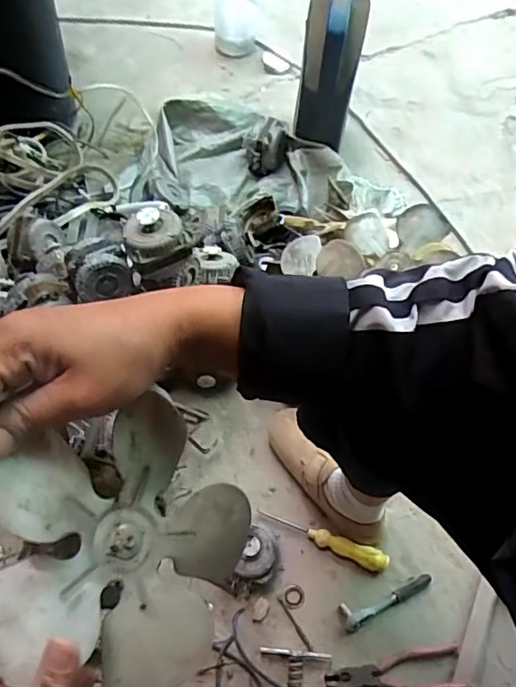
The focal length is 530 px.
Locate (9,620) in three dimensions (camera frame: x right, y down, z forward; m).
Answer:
(-0.134, 0.149, 0.258)

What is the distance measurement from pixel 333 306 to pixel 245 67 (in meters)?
1.234

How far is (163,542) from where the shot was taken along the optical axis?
0.317 meters

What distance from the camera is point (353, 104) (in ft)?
4.171

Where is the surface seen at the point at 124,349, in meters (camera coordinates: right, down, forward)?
(-0.069, 0.005, 0.275)

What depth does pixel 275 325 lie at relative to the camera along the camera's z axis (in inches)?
12.02

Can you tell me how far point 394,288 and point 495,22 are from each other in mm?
1481

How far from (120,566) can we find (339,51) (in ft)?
3.306

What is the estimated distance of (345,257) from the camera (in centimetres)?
76.5

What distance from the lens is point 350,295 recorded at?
1.041ft

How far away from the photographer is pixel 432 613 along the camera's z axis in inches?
27.54

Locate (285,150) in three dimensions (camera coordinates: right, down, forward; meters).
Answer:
(0.054, -0.366, 1.139)

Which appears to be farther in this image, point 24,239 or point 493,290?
point 24,239

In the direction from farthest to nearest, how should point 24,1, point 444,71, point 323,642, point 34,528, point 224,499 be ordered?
point 444,71 > point 24,1 > point 323,642 > point 224,499 > point 34,528

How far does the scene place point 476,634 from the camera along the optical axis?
0.682 meters

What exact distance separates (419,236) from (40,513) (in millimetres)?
659

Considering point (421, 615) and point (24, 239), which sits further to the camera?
point (24, 239)

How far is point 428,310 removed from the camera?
1.052 ft

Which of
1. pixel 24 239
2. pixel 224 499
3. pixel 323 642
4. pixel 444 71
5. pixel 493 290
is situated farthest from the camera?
pixel 444 71

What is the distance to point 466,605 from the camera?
704 millimetres

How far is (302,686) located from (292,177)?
92.7cm

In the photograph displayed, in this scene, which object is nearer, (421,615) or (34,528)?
(34,528)

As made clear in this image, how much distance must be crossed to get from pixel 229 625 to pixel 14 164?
0.878 meters
